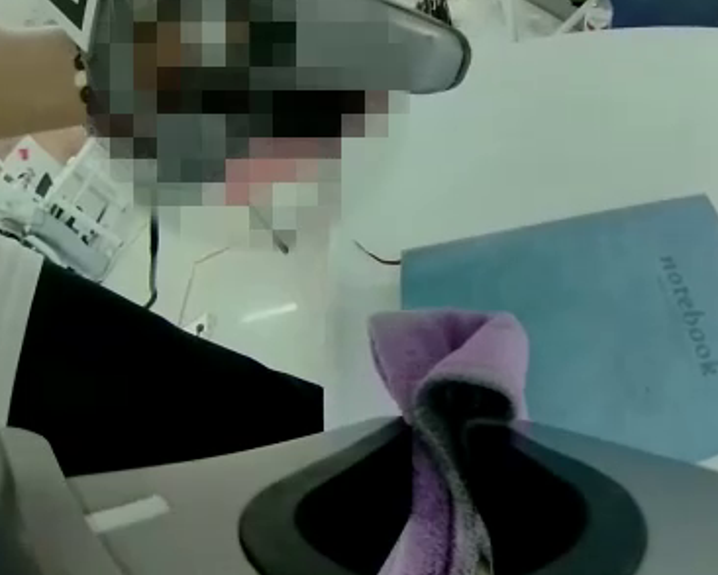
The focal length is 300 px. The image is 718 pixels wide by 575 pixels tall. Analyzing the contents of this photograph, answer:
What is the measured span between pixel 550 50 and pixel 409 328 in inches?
14.70

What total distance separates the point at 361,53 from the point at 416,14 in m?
0.03

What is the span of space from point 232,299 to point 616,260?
1488 millimetres

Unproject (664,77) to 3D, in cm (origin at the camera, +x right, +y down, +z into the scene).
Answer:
(29.1, -22.0, 15.3)

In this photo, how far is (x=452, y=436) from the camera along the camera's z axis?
0.10 m

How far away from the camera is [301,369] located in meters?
1.09

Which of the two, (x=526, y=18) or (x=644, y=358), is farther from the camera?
(x=526, y=18)

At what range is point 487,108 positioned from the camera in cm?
23.4

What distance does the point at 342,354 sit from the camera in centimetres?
19.0

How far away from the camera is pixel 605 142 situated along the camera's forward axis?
0.16 m

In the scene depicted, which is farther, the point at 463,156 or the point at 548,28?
the point at 548,28

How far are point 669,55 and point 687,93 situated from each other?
0.09m

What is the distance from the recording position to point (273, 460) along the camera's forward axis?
77mm

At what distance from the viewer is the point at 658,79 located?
0.16 m

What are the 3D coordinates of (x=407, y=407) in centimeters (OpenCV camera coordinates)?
(1.6, 4.4, 10.5)

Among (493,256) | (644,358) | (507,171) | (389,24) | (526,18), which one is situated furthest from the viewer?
(526,18)

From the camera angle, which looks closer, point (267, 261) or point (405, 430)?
point (405, 430)

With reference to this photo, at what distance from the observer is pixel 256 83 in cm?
9.9

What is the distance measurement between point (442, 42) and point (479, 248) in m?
0.12

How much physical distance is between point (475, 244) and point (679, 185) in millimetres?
158

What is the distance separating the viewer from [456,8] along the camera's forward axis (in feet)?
5.46

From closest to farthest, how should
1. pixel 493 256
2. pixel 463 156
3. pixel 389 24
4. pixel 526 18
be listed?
pixel 389 24 < pixel 493 256 < pixel 463 156 < pixel 526 18

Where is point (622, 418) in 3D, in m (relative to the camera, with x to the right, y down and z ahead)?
(0.118, 0.066, 0.097)
